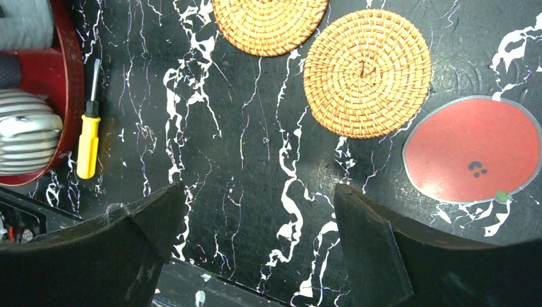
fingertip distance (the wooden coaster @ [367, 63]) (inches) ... 5.5
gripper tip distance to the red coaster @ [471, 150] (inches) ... 6.6
